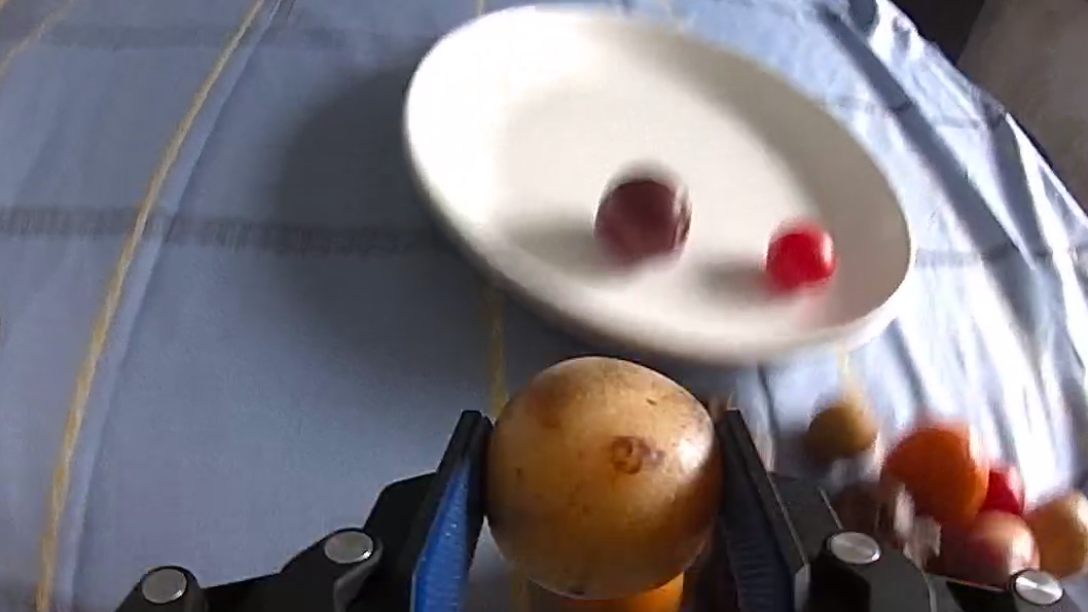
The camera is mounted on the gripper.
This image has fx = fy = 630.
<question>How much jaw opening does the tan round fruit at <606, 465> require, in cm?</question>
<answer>Around 4.1cm across.</answer>
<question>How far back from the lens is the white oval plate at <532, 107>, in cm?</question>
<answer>The camera is 33.2cm from the white oval plate at <532, 107>.</answer>
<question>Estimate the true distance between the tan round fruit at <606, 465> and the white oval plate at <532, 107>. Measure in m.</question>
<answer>Roughly 0.264m in a straight line.</answer>
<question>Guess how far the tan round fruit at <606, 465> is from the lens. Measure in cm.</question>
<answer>The depth is 9.9cm.</answer>
